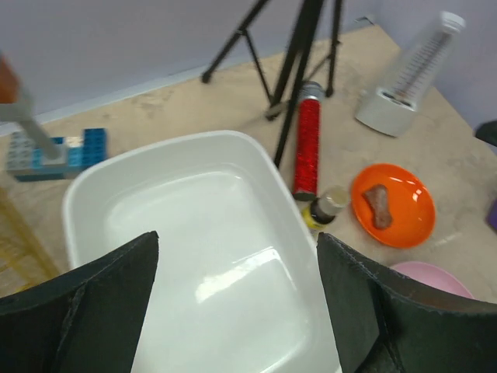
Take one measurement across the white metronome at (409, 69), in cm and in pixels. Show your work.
Physical size ≈ 7.2 cm
Opposite edges: (394, 60), (432, 82)
Size in pixels = √((432 − 394)² + (82 − 60)²) = 44 px
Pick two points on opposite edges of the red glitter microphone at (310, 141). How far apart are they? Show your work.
Physical size ≈ 3.5 cm
Opposite edges: (297, 140), (318, 142)
Size in pixels = √((318 − 297)² + (142 − 140)²) = 21 px
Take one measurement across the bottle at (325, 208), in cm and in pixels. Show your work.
Physical size ≈ 3.2 cm
Opposite edges: (316, 198), (334, 218)
Size in pixels = √((334 − 316)² + (218 − 198)²) = 27 px
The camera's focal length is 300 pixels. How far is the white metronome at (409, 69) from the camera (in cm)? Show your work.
Distance from the camera = focal length × physical size / size in pixels = 300 × 7.2 / 44 = 49.1 cm
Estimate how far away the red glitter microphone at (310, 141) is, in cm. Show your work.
Distance from the camera = focal length × physical size / size in pixels = 300 × 3.5 / 21 = 50.0 cm
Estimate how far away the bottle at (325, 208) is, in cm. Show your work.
Distance from the camera = focal length × physical size / size in pixels = 300 × 3.2 / 27 = 35.6 cm
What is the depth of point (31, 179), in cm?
44.0
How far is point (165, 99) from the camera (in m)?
0.544
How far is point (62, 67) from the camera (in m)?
0.465
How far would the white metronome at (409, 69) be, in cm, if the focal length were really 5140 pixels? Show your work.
Distance from the camera = focal length × physical size / size in pixels = 5140 × 7.2 / 44 = 841.1 cm
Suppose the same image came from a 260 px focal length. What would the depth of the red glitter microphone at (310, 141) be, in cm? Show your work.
Distance from the camera = focal length × physical size / size in pixels = 260 × 3.5 / 21 = 43.3 cm
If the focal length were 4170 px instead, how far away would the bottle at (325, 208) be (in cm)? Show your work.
Distance from the camera = focal length × physical size / size in pixels = 4170 × 3.2 / 27 = 494.2 cm
